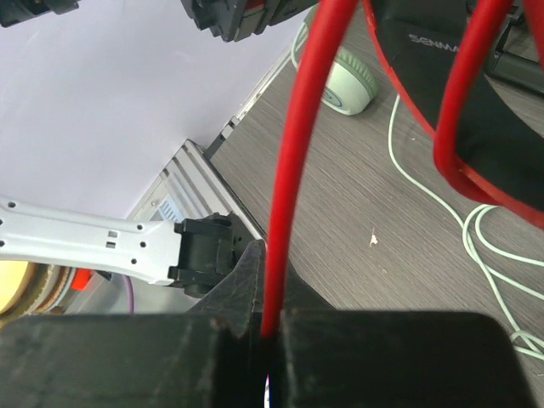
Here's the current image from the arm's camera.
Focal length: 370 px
1. Pick the nearer of point [399, 73] and point [185, 196].
A. point [399, 73]
B. point [185, 196]
A
2. Assess if point [127, 139] is at a larger distance from the camera than point [405, 109].
A. Yes
B. No
A
3. Measure point [127, 139] to point [242, 215], straight line.
A. 3 cm
B. 6 cm
C. 12 cm
D. 26 cm
D
4. What's the camera depth reading for point [242, 215]?
A. 29 cm
B. 199 cm
C. 105 cm
D. 55 cm
D
5. Depth estimate for point [29, 343], please.
A. 3 cm
B. 7 cm
A
6. Could you estimate how far point [444, 195] is from the camera?
A. 12 cm
B. 39 cm
C. 22 cm
B
